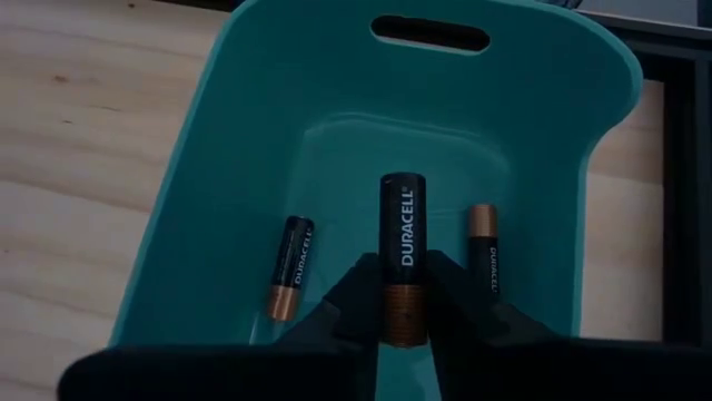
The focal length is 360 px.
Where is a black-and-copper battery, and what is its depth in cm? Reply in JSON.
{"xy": [402, 241], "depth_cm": 9.6}
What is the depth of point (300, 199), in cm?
19.1
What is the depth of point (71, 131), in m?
0.21
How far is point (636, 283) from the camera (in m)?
0.18
